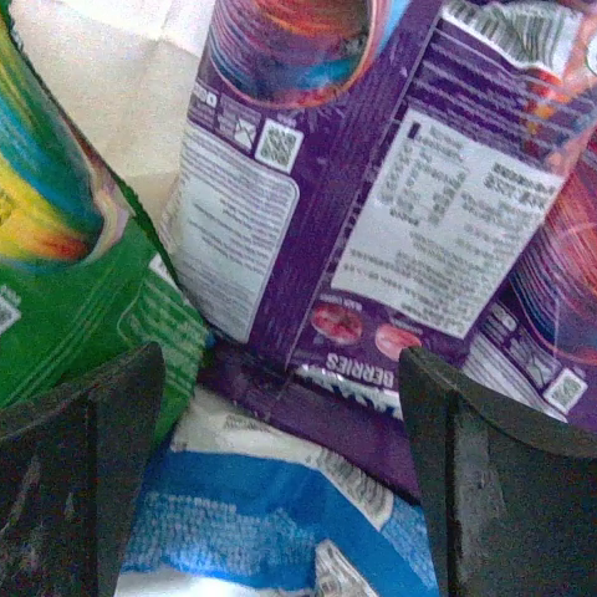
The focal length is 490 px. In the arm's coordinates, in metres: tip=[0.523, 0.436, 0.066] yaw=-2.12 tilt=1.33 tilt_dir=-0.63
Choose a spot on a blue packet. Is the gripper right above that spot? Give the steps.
Blue packet: pixel (265, 510)
Spot straight below the gripper: (269, 371)
Offset right in the image ≈ -0.001 m
Offset up in the image ≈ -0.045 m
Image right, in the arm's axes = (cos(yaw), sin(yaw)) = (cos(-2.12), sin(-2.12)) = (-0.522, -0.853)
Image up, in the arm's axes = (-sin(yaw), cos(yaw)) = (0.853, -0.522)
Move = offset right × image right + offset up × image up = -0.001 × (-0.522, -0.853) + (-0.045) × (0.853, -0.522) = (-0.038, 0.024) m
New position = tip + move = (0.523, 0.436) + (-0.038, 0.024) = (0.485, 0.460) m
Length of the move = √((-0.038)² + 0.024²) = 0.045 m
Lined up (within 0.02 m)? 0.045 ≥ 0.02, so no
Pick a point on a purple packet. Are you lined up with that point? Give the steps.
Purple packet: pixel (391, 213)
Spot straight below the gripper: (269, 371)
Offset right in the image ≈ 0.025 m
Offset up in the image ≈ 0.039 m
Image right, in the arm's axes = (cos(yaw), sin(yaw)) = (cos(-2.12), sin(-2.12)) = (-0.522, -0.853)
Image up, in the arm's axes = (-sin(yaw), cos(yaw)) = (0.853, -0.522)
Move = offset right × image right + offset up × image up = 0.025 × (-0.522, -0.853) + 0.039 × (0.853, -0.522) = (0.020, -0.042) m
New position = tip + move = (0.523, 0.436) + (0.020, -0.042) = (0.543, 0.394) m
Length of the move = √(0.020² + (-0.042)²) = 0.047 m
Lined up (within 0.02 m)? 0.047 ≥ 0.02, so no
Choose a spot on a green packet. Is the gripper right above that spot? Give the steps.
Green packet: pixel (5, 236)
Spot straight below the gripper: (269, 371)
Offset right in the image ≈ -0.075 m
Offset up in the image ≈ 0.012 m
Image right, in the arm's axes = (cos(yaw), sin(yaw)) = (cos(-2.12), sin(-2.12)) = (-0.522, -0.853)
Image up, in the arm's axes = (-sin(yaw), cos(yaw)) = (0.853, -0.522)
Move = offset right × image right + offset up × image up = -0.075 × (-0.522, -0.853) + 0.012 × (0.853, -0.522) = (0.049, 0.058) m
New position = tip + move = (0.523, 0.436) + (0.049, 0.058) = (0.572, 0.494) m
Length of the move = √(0.049² + 0.058²) = 0.076 m
Lined up (within 0.02 m)? 0.076 ≥ 0.02, so no
